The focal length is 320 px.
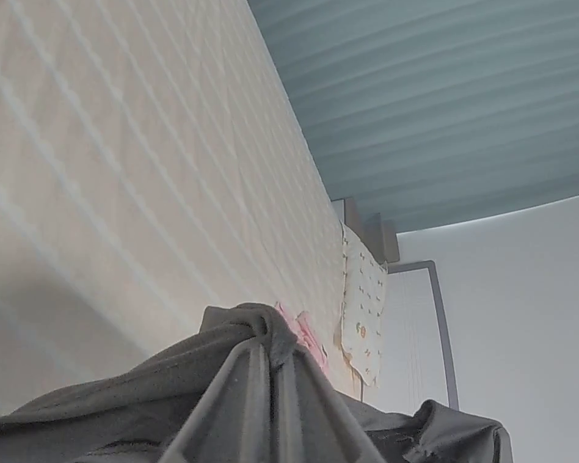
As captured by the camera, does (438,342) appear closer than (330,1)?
No

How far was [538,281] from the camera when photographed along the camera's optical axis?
4.774ft

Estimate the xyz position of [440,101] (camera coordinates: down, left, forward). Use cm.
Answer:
(-64.5, -78.9, 146.4)

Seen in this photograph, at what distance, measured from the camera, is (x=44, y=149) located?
287 mm

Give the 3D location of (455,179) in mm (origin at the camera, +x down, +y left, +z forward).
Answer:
(-289, -1005, 1776)

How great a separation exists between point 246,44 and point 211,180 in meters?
0.571

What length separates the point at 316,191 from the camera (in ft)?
4.431

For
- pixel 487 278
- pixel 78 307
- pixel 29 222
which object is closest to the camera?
pixel 29 222

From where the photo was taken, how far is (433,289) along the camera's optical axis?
1685mm

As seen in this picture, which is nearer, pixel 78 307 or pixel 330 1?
pixel 78 307

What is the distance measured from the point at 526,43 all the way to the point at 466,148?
0.645 metres

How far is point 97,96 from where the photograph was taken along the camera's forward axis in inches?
14.28

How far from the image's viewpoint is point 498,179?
5.651 ft

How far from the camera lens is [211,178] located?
61.0 centimetres

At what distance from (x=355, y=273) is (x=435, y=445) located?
1.295 m

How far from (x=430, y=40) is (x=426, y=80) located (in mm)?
205

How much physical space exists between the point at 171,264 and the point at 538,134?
1.957m

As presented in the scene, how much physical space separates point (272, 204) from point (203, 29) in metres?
0.500

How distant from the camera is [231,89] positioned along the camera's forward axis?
75.0 centimetres

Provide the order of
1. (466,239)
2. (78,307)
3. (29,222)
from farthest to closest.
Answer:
(466,239) > (78,307) > (29,222)

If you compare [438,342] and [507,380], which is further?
[438,342]

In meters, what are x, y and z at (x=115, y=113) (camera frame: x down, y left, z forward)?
(-0.163, 0.250, 0.394)

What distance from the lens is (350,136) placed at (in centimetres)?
169.8
